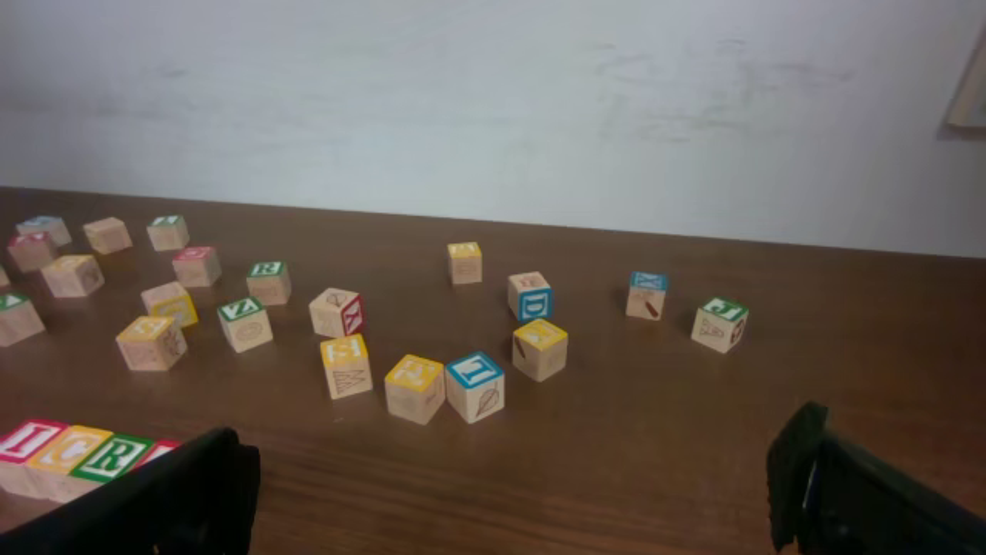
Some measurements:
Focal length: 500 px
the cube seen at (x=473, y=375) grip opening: 0.040 m.
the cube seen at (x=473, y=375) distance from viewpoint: 0.334 m.
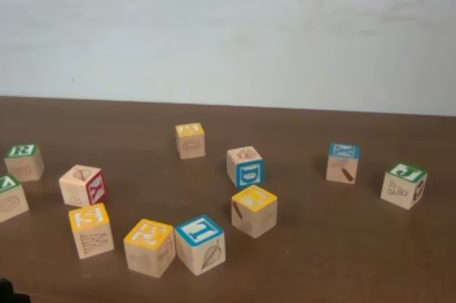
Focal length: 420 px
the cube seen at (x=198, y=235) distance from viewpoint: 0.333 m.
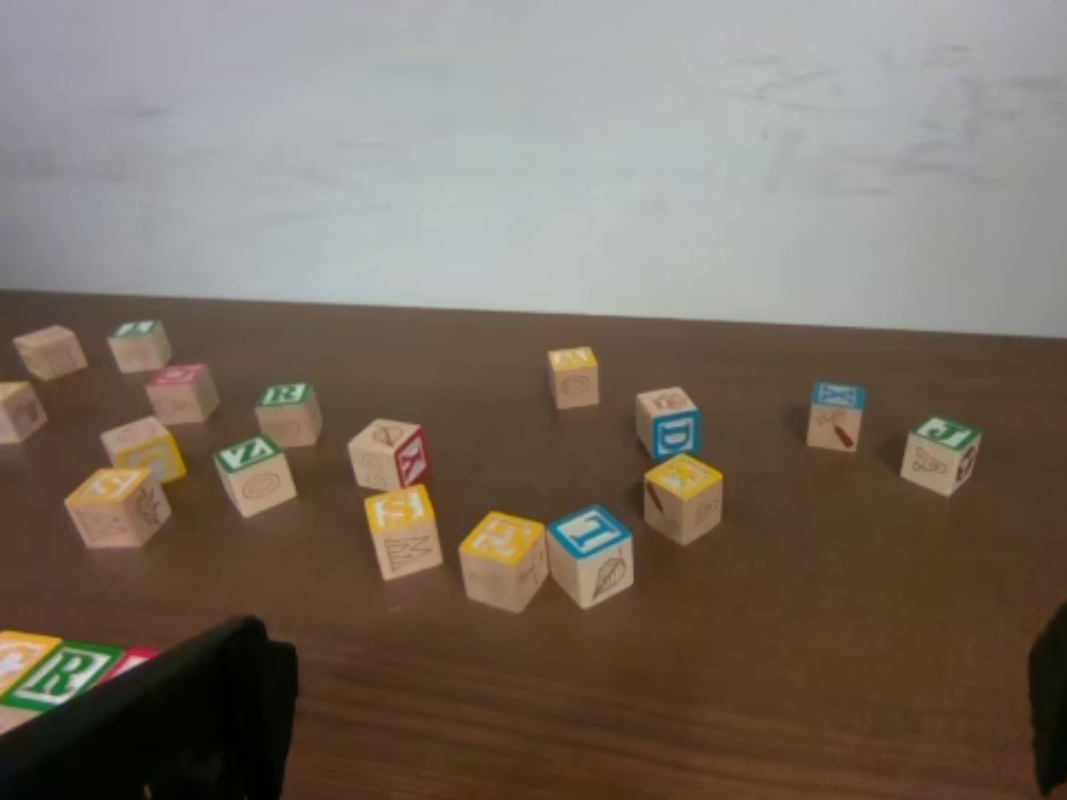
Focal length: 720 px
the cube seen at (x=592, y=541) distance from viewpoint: 0.333 m.
